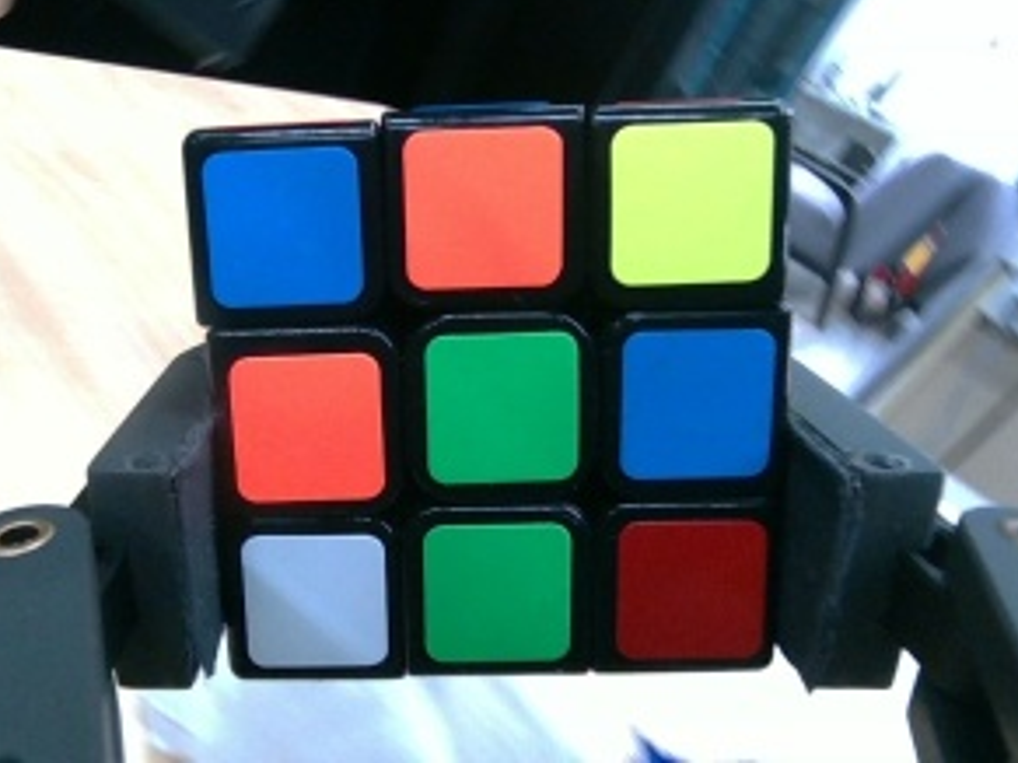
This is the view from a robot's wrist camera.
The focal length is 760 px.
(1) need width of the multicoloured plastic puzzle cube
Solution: roughly 0.057 meters
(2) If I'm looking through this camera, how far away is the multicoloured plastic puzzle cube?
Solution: I'd say 0.075 meters.
